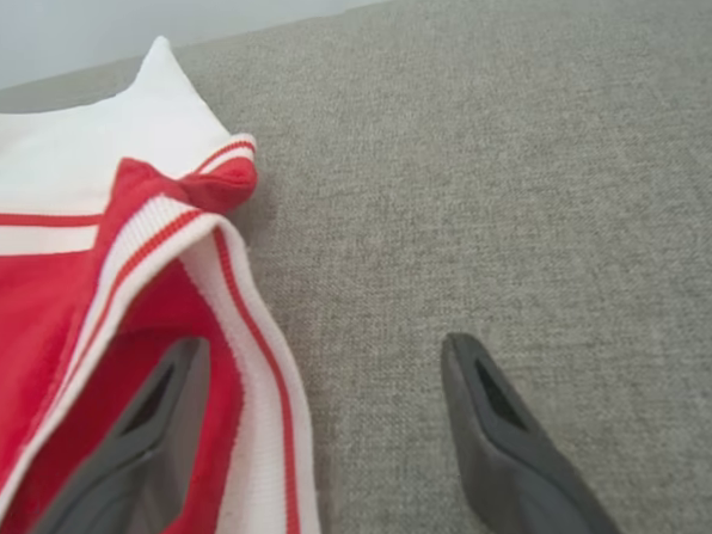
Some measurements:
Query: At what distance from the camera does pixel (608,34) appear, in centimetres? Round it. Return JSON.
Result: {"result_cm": 20}
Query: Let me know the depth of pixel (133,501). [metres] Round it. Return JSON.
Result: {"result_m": 0.07}
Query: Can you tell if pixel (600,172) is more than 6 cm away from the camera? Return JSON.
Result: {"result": true}
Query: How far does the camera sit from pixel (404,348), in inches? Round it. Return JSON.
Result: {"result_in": 5}
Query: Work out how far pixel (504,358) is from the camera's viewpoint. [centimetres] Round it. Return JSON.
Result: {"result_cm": 11}
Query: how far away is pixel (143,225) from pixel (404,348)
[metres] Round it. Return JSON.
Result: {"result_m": 0.06}
